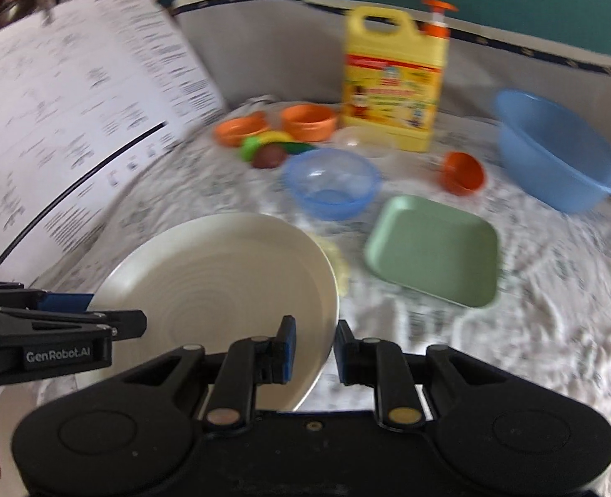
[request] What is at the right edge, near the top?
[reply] A large blue basin
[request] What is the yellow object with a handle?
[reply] A plastic jug with a pump top
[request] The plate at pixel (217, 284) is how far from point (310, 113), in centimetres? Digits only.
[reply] 42
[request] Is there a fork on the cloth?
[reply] No, there is no fork in view.
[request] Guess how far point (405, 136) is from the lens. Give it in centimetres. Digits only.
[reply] 44
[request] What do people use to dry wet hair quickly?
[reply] A hair dryer
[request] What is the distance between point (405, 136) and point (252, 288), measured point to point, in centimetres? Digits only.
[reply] 38
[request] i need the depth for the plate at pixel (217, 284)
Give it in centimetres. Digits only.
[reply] 19
